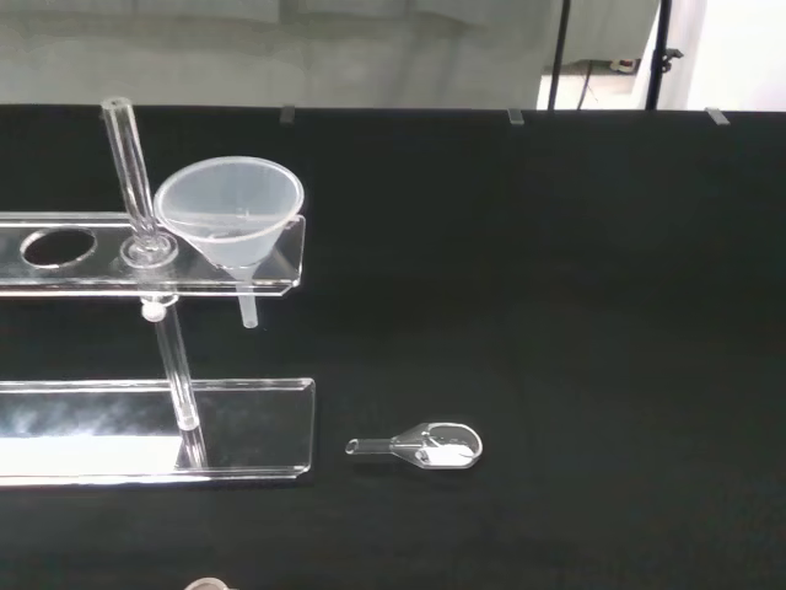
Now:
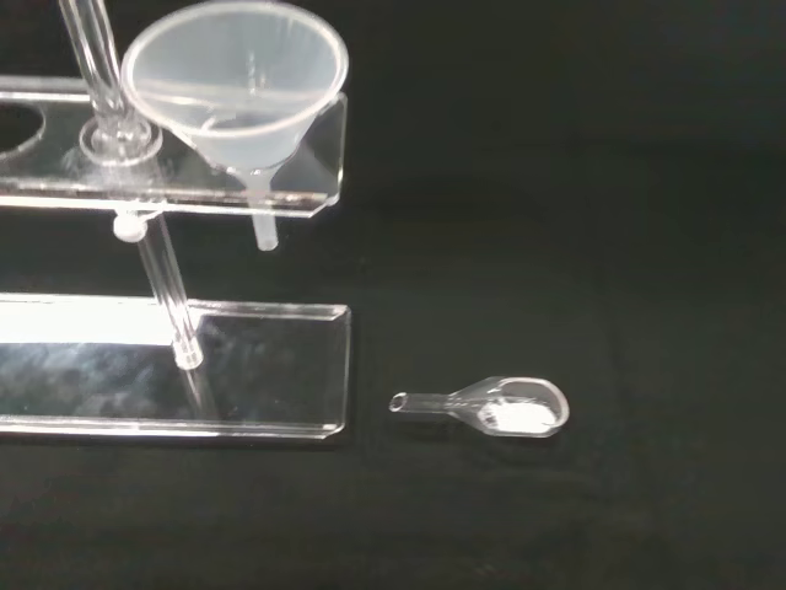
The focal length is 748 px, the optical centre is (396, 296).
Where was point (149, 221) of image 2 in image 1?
[167, 307]
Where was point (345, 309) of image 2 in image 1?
[311, 381]
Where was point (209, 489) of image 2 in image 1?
[205, 518]
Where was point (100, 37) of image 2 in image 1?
[139, 183]
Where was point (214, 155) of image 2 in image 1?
[213, 256]
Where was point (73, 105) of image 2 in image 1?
[115, 229]
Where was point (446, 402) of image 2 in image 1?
[389, 444]
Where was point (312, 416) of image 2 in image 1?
[285, 461]
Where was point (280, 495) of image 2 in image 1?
[261, 520]
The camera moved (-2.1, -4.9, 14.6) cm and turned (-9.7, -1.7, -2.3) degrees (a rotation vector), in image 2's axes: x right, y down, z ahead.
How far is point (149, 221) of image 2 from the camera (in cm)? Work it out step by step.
Match in image 1: (167, 307)
Lens distortion: small
With the camera's turn undone = (167, 307) rotated by (9.7, 1.7, 2.3) degrees = (191, 171)
Shift in y = 171 - 221 = -50 px
Pixels from centre = 171 - 296 = -125 px
Depth = (focal length * move down - pixels from centre * move ahead) / shift = (748 * (-4.9) - (-125) * 14.6) / (-50) = (-3665.2 - (-1825)) / (-50) = -1840.2 / (-50) = 36.8 cm
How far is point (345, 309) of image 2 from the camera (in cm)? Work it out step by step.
Match in image 1: (311, 381)
Lens distortion: small
With the camera's turn undone = (311, 381) rotated by (9.7, 1.7, 2.3) degrees = (333, 251)
Shift in y = 251 - 309 = -58 px
Pixels from centre = 251 - 296 = -45 px
Depth = (focal length * move down - pixels from centre * move ahead) / shift = (748 * (-4.9) - (-45) * 14.6) / (-58) = (-3665.2 - (-657)) / (-58) = -3008.2 / (-58) = 51.9 cm
